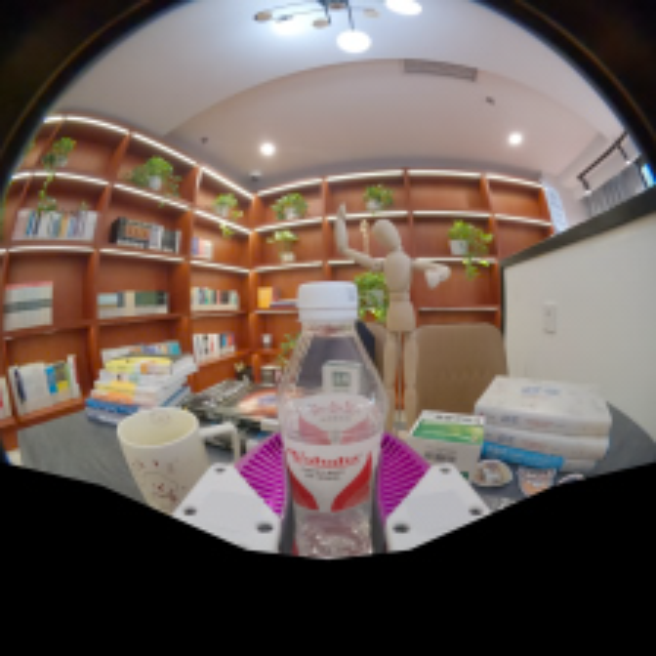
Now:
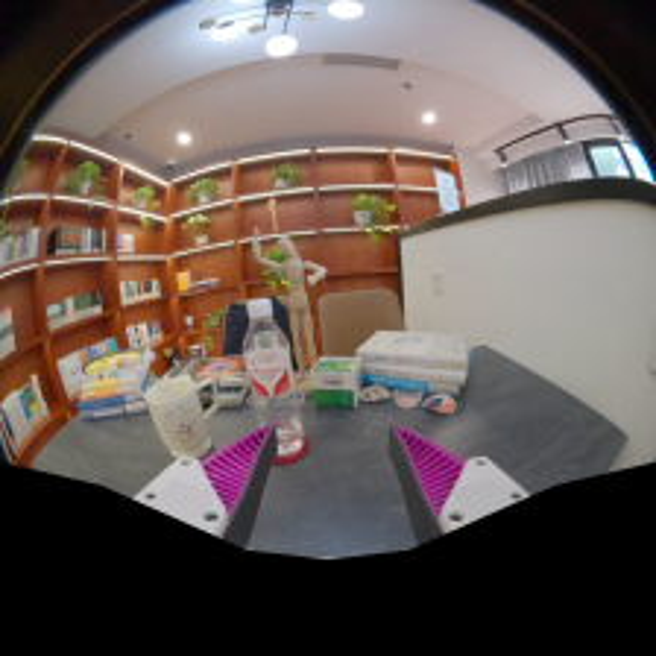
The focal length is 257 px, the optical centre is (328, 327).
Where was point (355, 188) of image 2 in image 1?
[450, 215]
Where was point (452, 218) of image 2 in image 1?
[567, 237]
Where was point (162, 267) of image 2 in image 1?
[244, 281]
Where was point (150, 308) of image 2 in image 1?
[225, 320]
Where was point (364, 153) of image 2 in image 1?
[457, 178]
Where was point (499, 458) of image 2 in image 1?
out of view
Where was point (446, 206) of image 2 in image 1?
[558, 225]
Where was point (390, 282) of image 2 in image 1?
[485, 321]
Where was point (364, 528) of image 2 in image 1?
out of view
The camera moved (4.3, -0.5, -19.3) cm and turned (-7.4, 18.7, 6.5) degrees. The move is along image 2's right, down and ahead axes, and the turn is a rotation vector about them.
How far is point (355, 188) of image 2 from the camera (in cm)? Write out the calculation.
In image 1: (450, 215)
Lens distortion: too large to triangulate
Estimated depth ~ 225.2 cm
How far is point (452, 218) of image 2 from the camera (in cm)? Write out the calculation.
In image 1: (567, 237)
Lens distortion: too large to triangulate
Estimated depth ~ 75.4 cm
